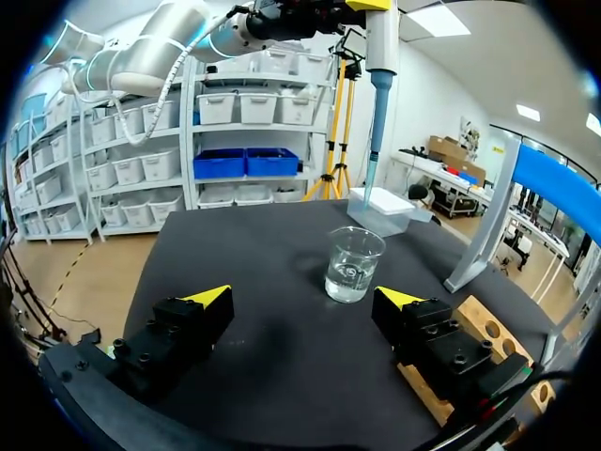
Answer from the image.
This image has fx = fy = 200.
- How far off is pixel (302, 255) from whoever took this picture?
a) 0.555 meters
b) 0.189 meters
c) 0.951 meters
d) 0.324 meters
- d
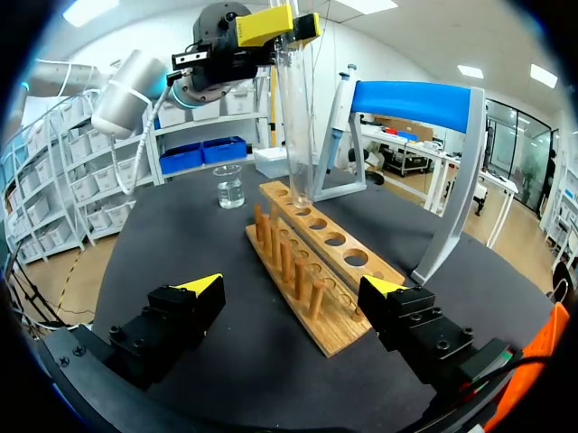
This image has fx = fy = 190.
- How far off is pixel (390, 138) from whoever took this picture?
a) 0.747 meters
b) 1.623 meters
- b
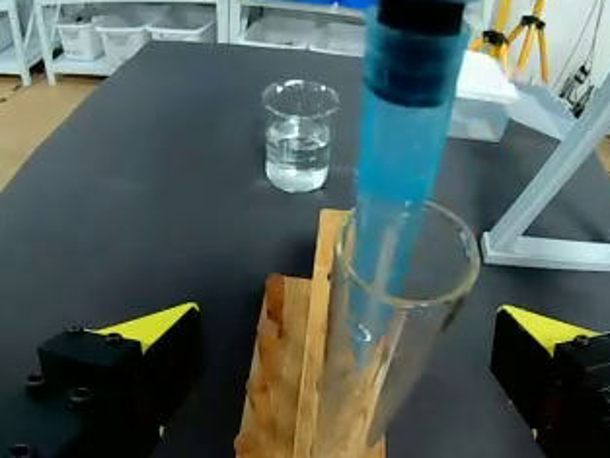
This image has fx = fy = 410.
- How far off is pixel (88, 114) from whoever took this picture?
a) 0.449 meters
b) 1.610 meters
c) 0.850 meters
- a
